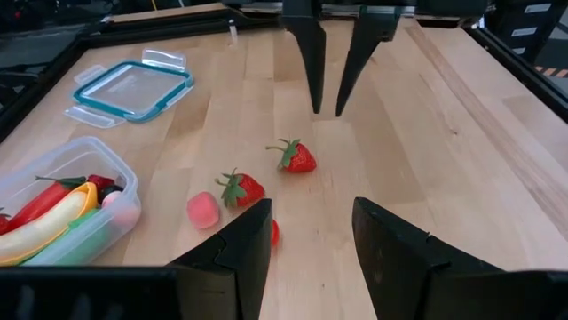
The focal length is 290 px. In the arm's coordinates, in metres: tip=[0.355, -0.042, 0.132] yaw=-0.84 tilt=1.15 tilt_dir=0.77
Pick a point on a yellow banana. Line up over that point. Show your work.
Yellow banana: at (49, 225)
Where the gripper would land: below the image
Error right in the image: about -0.232 m
Error up in the image: about 0.077 m
Image right, in the arm's axes = (cos(yaw), sin(yaw)) = (cos(-0.84), sin(-0.84)) = (0.667, -0.745)
Image up, in the arm's axes = (-sin(yaw), cos(yaw)) = (0.745, 0.667)
Move = error right * image right + error up * image up = -0.232 * (0.667, -0.745) + 0.077 * (0.745, 0.667) = (-0.097, 0.224) m
Goal = tip + move = (0.355, -0.042) + (-0.097, 0.224) = (0.258, 0.182) m
Length of the move = sqrt((-0.097)^2 + 0.224^2) = 0.244 m
Lined up already (within 0.02 m)? 0.244 >= 0.02, so no
